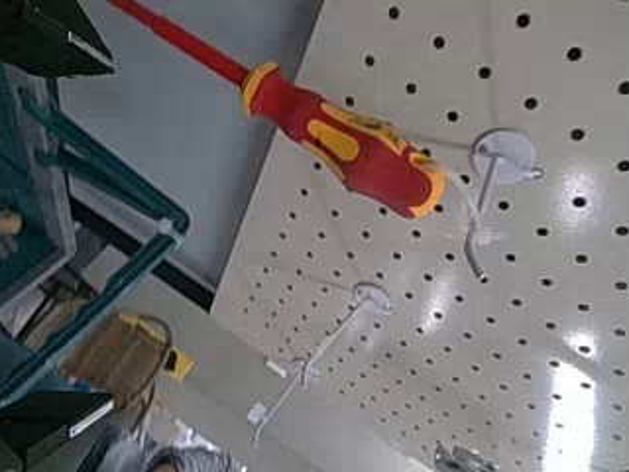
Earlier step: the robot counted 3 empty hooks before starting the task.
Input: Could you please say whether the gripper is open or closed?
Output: The gripper appears to be open, with its two dark fingertips set apart.
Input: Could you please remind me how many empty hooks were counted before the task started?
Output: 3 empty hooks
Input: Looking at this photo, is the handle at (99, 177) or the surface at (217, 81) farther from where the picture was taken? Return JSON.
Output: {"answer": "surface at (217, 81)"}
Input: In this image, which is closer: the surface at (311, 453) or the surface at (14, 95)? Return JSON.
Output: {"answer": "surface at (14, 95)"}
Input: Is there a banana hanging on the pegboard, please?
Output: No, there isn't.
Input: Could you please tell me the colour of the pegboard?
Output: Off-white
